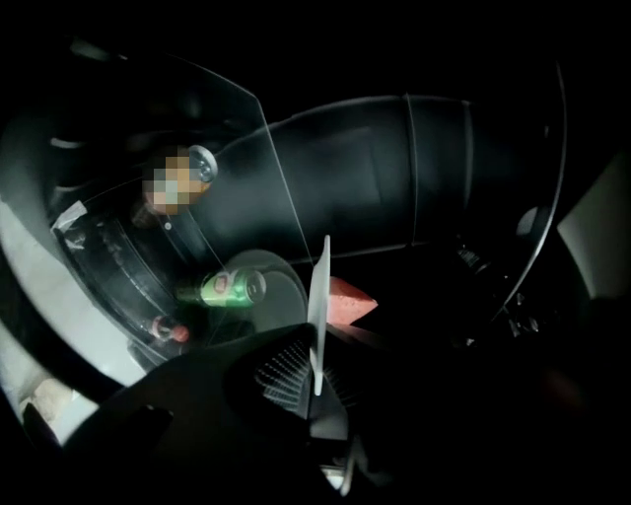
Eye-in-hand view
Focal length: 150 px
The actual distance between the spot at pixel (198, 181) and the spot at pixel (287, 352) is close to 216mm.
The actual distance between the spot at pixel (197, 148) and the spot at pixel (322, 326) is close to 242mm.
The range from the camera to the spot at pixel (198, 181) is 153mm.
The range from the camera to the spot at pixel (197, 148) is 135mm.
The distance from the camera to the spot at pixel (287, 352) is 83mm.
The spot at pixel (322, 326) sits 98mm from the camera.
